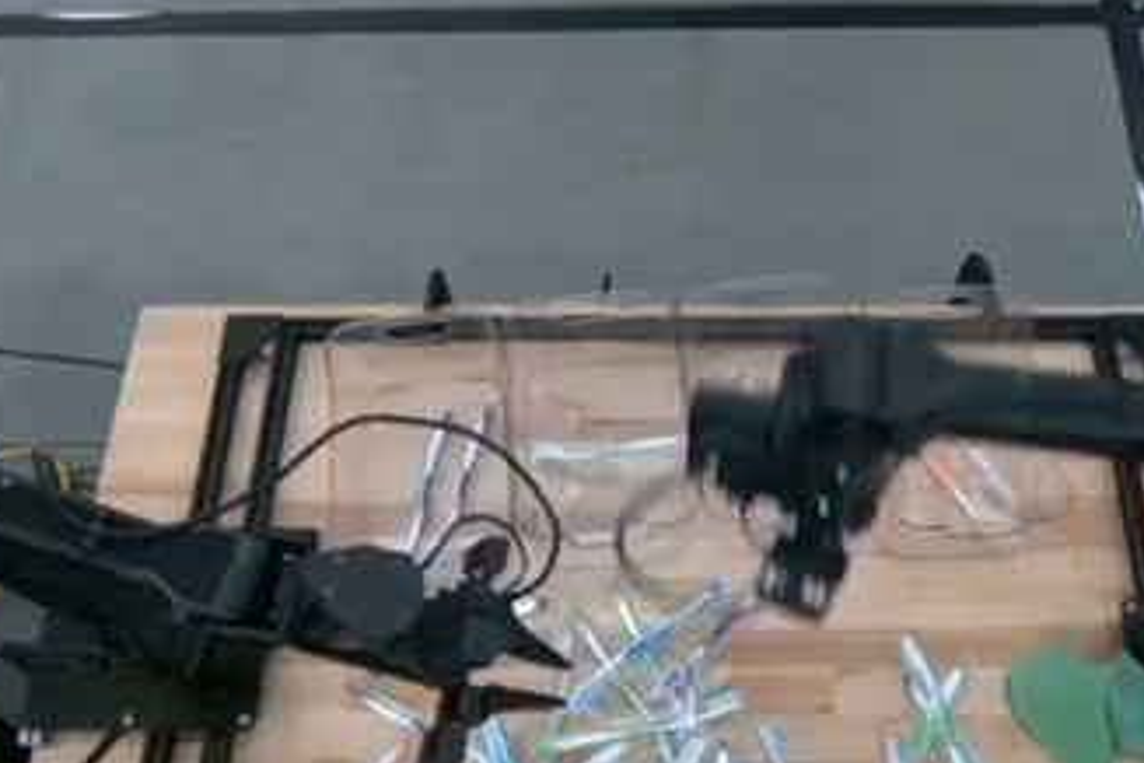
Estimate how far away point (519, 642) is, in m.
0.842
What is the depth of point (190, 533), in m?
0.743
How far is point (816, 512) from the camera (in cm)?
79.3
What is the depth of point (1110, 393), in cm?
65.5
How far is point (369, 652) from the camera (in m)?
0.780
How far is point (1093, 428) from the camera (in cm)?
64.6
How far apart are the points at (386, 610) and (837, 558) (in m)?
0.318
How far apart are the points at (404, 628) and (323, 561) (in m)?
0.104
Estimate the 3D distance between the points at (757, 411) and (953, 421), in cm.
12.3
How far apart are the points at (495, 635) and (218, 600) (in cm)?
18.2
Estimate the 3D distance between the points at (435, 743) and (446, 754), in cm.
1.2
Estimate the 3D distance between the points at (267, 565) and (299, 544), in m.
0.025
